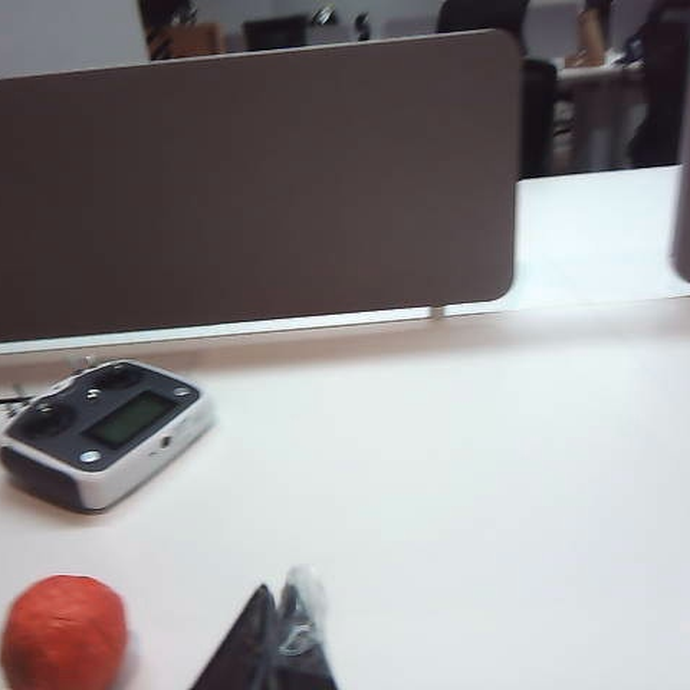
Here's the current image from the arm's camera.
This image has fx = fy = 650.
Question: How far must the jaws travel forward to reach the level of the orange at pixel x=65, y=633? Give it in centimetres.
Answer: 17.3cm

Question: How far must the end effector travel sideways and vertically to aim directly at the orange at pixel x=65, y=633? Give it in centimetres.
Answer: 15.7cm to the left, 26.4cm down

